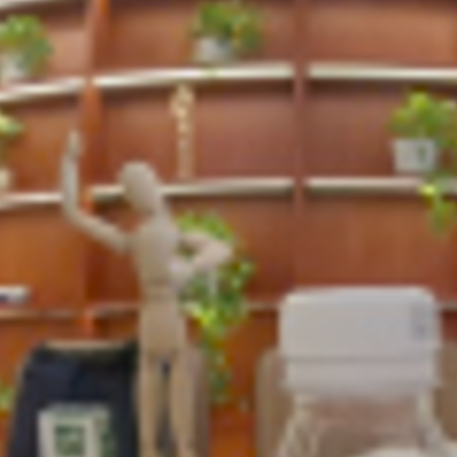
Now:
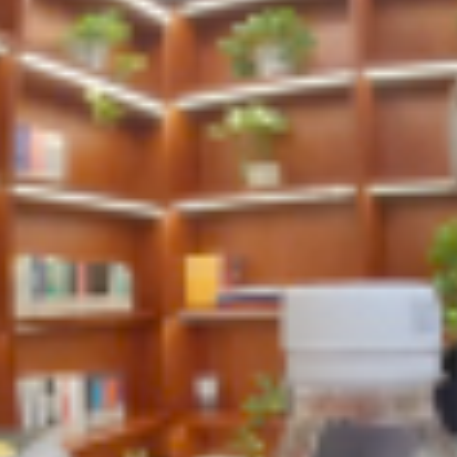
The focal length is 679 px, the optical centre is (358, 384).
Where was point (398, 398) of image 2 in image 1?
moved
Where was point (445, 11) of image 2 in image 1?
[177, 19]
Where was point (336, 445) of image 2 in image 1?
moved
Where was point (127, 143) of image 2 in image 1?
out of view
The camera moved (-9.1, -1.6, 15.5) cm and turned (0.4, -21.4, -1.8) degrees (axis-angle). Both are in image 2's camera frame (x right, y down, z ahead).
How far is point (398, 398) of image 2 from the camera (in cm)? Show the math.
Match in image 1: it moved, so can't triangulate
Depth ≈ 12.4 cm
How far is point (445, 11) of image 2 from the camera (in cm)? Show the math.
Match in image 1: (177, 19)
Lens distortion: too large to triangulate
Depth ≈ 226.1 cm
